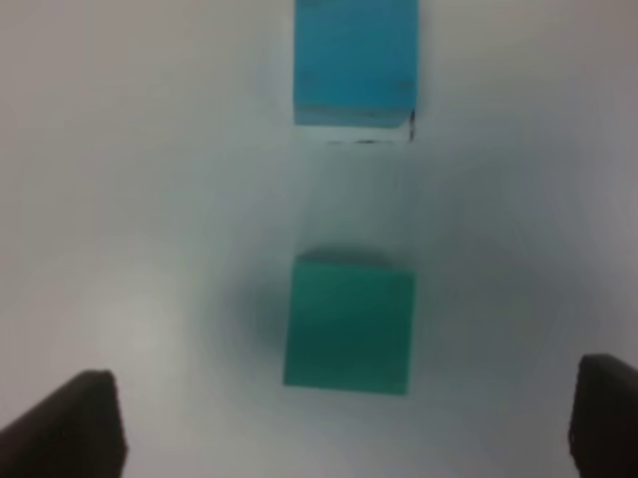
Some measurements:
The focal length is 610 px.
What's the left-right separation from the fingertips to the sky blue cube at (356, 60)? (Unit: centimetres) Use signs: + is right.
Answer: 1.2
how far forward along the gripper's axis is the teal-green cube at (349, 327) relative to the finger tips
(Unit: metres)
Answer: 0.070
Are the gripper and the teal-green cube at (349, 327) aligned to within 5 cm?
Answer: yes
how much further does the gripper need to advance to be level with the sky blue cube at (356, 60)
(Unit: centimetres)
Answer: 10.4
